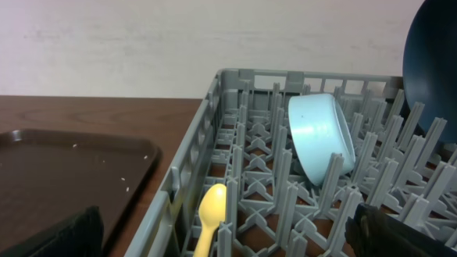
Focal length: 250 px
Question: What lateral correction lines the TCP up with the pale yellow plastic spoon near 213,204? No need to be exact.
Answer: 1cm to the left

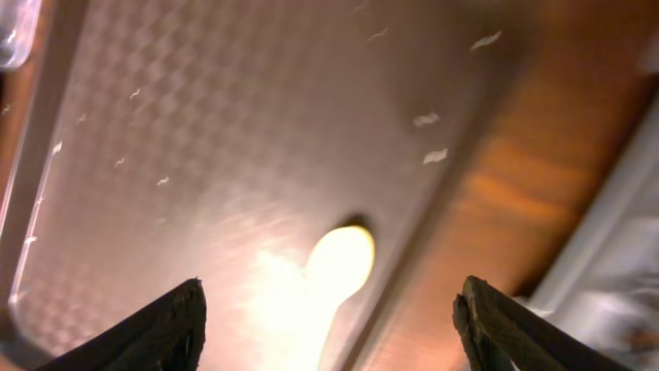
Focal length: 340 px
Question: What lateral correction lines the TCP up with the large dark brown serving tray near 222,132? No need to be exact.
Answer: 7cm to the left

